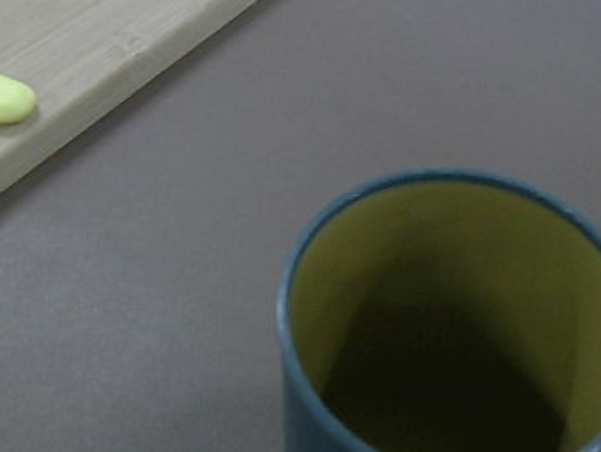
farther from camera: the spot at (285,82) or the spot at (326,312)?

the spot at (285,82)

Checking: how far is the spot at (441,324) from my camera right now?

233 mm

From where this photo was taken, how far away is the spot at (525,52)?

389 mm

